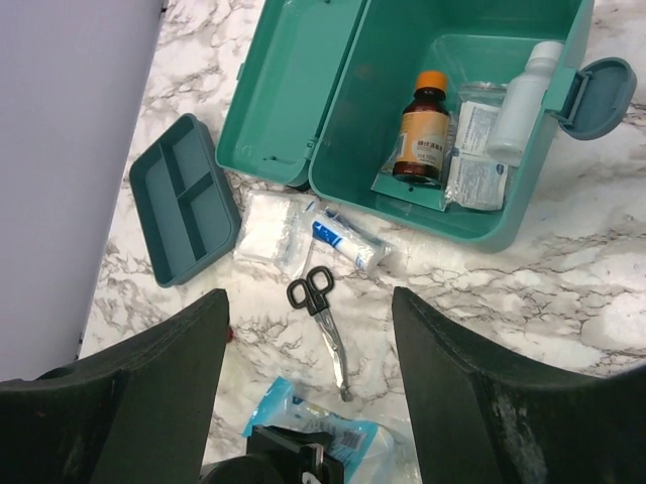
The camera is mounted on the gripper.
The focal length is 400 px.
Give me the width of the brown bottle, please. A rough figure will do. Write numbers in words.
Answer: Four centimetres.
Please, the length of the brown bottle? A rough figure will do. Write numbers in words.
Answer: Ten centimetres.
